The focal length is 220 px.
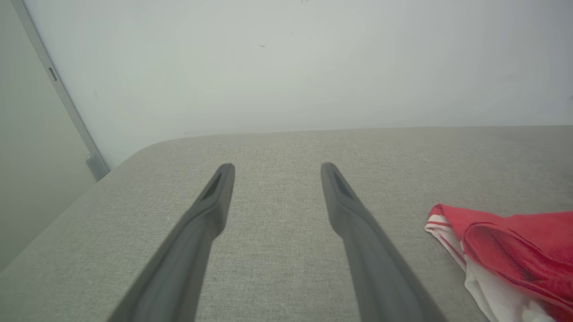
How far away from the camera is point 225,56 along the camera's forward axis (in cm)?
56.2

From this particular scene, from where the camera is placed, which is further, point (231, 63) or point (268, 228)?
point (231, 63)

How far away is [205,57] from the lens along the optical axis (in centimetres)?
56.4

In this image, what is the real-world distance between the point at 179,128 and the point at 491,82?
887mm

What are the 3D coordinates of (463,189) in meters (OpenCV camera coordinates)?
(0.223, 0.046, 0.269)

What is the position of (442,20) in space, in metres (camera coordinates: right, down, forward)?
(0.366, -0.309, 0.493)

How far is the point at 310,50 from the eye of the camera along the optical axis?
54.3 centimetres

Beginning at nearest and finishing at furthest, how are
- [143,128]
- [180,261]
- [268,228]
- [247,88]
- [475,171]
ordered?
[180,261]
[268,228]
[475,171]
[247,88]
[143,128]

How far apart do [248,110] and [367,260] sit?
60.5cm

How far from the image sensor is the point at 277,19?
51.4 centimetres

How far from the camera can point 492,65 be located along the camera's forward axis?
0.533 meters

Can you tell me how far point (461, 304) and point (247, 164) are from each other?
0.300 meters

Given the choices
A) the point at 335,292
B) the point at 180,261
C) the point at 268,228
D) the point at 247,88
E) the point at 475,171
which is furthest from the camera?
the point at 247,88

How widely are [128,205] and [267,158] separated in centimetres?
21.2

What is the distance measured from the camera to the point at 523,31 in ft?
1.603

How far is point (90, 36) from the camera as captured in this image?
55.0 centimetres

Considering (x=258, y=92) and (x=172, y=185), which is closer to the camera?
(x=172, y=185)

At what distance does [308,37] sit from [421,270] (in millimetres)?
518

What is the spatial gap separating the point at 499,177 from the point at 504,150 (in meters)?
0.097

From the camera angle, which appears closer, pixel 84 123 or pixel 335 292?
pixel 335 292

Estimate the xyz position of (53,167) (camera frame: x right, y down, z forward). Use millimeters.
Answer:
(-669, 42, 600)

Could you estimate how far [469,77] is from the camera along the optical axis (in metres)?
0.552

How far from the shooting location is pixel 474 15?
483 millimetres
